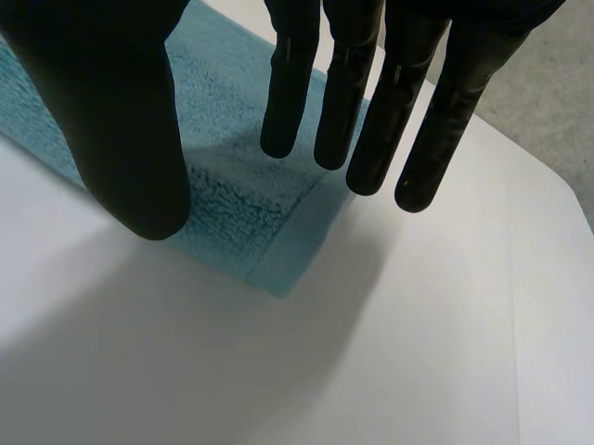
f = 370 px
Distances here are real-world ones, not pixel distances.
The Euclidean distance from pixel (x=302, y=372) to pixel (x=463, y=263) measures 16 cm.
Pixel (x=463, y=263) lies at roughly 27 cm from the camera.
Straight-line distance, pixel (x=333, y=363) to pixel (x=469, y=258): 16 cm.
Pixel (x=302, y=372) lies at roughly 17 cm from the camera.
